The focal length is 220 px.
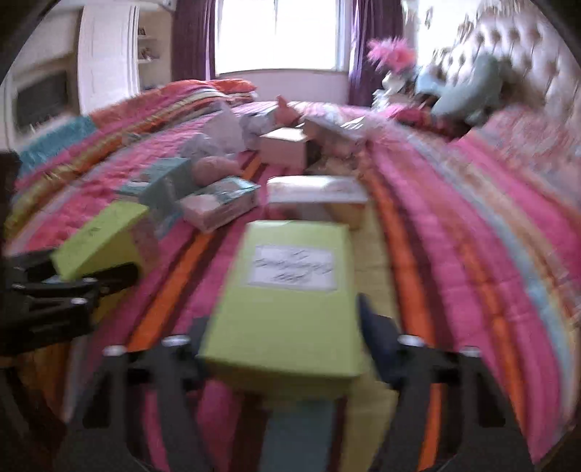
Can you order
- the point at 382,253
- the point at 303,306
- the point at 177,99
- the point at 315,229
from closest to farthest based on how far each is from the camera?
the point at 303,306, the point at 315,229, the point at 382,253, the point at 177,99

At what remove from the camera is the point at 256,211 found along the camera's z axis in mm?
218

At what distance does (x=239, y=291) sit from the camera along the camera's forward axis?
9.1 cm

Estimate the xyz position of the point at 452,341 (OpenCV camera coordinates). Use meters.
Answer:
(0.107, 0.066, 0.109)

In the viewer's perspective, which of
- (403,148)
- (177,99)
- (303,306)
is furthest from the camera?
(177,99)

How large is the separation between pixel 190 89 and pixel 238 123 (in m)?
0.74

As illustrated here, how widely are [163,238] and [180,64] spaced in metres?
3.20

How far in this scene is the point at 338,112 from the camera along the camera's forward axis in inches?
35.21

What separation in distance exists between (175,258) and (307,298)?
12.8cm

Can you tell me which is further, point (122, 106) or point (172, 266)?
point (122, 106)

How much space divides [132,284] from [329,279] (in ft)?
0.41

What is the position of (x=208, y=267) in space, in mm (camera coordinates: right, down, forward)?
(-62, 19, 160)

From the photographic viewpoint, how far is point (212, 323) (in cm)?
7.9

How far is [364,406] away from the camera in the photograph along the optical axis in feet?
0.28

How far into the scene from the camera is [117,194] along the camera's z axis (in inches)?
6.95

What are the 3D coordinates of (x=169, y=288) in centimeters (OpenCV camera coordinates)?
(-8.8, 3.4, 14.2)

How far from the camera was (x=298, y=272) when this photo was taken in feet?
0.33

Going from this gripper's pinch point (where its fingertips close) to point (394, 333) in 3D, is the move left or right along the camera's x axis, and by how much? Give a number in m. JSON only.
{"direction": "right", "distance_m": 0.041}

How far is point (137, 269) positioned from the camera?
0.12 m

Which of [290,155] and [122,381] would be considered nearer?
[122,381]

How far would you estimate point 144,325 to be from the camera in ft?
0.38

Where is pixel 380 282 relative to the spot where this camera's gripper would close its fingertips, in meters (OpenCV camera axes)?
(0.064, -0.007, 0.022)

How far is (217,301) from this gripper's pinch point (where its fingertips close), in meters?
0.05

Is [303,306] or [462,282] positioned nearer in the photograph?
[303,306]

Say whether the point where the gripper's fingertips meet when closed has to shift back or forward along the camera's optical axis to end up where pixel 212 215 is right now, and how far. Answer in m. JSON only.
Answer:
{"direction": "forward", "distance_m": 0.060}

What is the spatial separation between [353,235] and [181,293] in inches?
5.80

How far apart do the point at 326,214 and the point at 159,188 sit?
0.531ft
